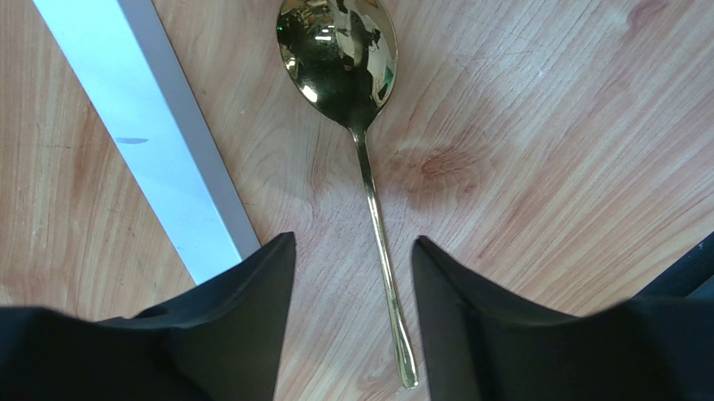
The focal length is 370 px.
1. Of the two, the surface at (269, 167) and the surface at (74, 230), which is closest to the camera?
surface at (269, 167)
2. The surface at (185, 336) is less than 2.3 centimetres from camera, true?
Nope.
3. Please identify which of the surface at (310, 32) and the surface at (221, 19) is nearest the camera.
surface at (310, 32)
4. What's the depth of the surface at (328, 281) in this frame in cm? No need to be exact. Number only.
19
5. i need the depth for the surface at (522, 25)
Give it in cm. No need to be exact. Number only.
13
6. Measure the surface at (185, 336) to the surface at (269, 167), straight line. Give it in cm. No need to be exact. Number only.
12
